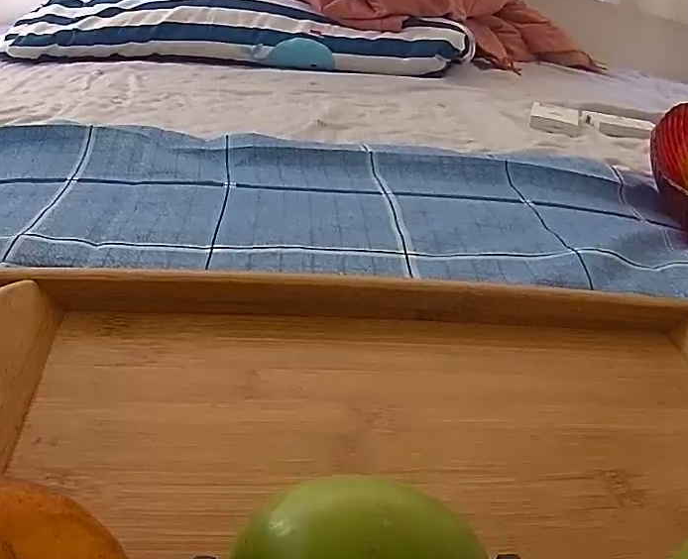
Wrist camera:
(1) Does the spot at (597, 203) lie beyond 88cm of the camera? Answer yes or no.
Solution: No.
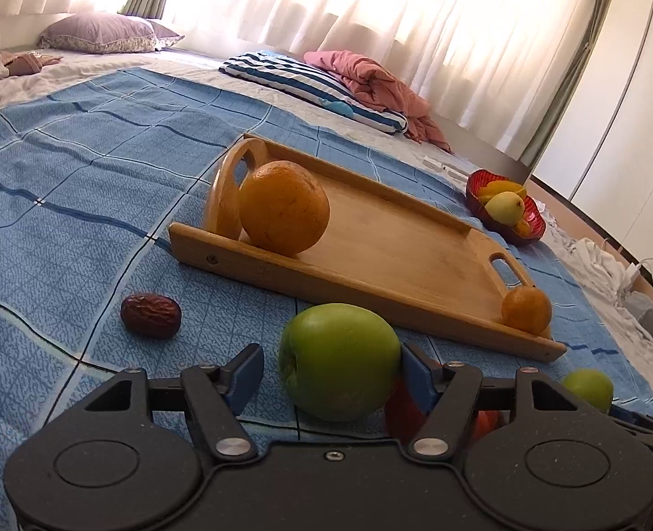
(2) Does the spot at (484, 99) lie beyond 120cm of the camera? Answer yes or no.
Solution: Yes.
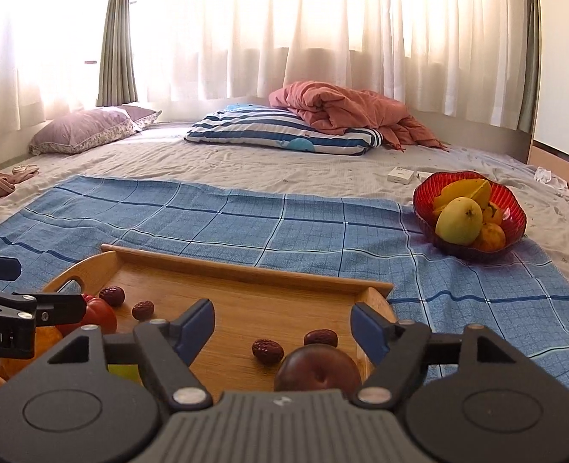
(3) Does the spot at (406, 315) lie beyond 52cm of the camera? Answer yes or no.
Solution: No.
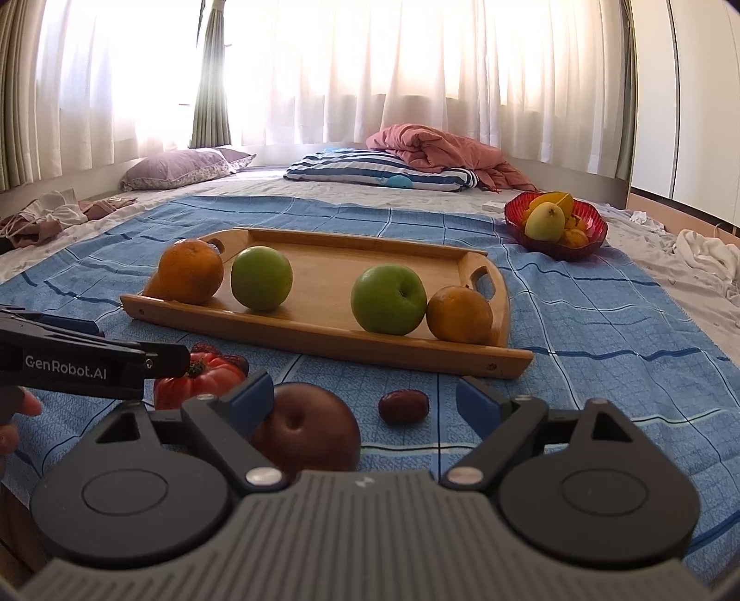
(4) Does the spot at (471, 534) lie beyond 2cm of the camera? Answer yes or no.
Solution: Yes.
